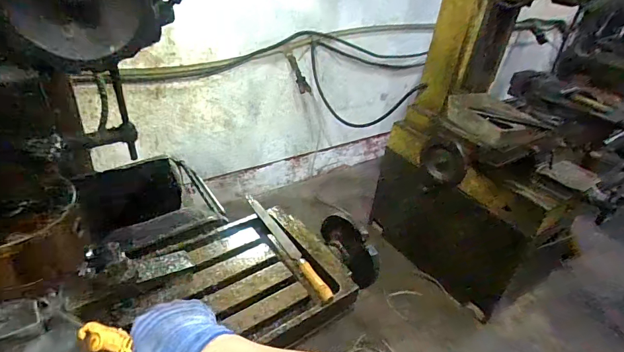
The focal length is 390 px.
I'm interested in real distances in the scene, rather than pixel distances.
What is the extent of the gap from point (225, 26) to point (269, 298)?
1.365 meters

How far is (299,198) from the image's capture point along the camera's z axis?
232.9cm

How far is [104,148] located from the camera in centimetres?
161.8

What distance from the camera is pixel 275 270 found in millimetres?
623

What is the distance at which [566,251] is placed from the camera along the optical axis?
1.437m

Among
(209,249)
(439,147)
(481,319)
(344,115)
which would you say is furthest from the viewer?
(344,115)

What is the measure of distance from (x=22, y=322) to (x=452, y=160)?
3.466ft

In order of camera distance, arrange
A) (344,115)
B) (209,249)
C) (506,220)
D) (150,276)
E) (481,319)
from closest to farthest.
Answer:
(150,276) < (209,249) < (506,220) < (481,319) < (344,115)

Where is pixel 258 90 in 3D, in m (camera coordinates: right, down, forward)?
(-0.262, -0.416, 1.883)

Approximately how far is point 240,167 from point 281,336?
1.588 metres

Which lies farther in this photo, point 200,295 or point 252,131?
point 252,131

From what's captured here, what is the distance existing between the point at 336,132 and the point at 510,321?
52.95 inches

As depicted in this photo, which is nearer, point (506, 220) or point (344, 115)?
point (506, 220)

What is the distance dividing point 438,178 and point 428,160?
0.070 m

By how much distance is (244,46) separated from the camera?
5.737ft

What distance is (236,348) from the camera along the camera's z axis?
0.375 metres

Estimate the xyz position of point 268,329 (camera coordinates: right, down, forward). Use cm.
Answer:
(-6.1, 21.5, 54.5)

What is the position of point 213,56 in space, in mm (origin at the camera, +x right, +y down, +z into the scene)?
(-419, -509, 1654)

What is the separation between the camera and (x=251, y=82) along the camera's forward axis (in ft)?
6.021

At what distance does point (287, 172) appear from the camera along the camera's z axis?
228.5cm

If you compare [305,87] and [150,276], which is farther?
[305,87]

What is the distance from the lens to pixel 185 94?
1.686 meters

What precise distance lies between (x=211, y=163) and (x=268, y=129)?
0.350 metres
